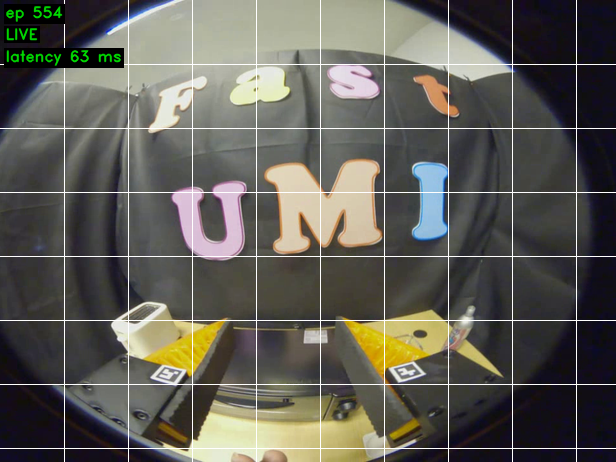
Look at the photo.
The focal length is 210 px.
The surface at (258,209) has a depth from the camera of 70.5 centimeters.
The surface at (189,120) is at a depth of 67.2 centimeters.
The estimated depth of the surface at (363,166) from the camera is 68.4 centimeters.
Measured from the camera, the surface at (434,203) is 70.9 centimeters away.
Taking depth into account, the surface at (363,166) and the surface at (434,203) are 32.8 centimeters apart.
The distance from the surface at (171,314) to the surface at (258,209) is 71.7 centimeters.
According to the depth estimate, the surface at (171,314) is 76.8 centimeters from the camera.
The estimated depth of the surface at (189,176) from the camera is 69.5 centimeters.
